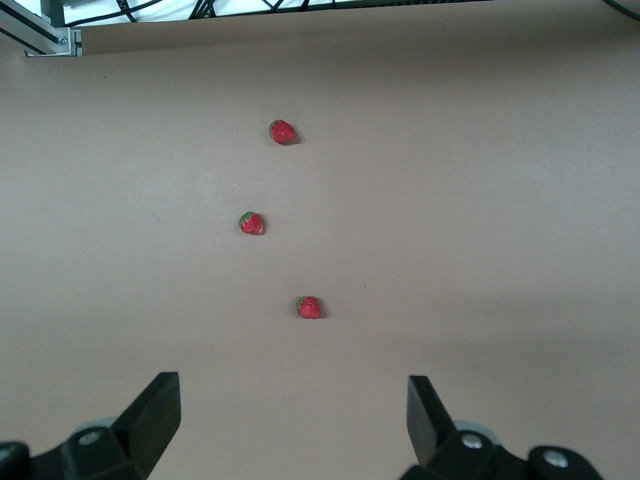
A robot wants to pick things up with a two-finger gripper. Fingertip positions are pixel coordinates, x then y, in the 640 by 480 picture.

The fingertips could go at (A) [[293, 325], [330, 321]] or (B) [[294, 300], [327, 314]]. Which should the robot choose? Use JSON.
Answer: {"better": "B", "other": "slips"}

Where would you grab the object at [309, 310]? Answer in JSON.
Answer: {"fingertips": [[295, 299], [327, 317]]}

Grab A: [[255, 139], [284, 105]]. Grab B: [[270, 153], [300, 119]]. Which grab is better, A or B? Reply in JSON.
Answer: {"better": "B", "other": "slips"}

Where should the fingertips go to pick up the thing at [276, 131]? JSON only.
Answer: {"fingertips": [[267, 143], [295, 121]]}

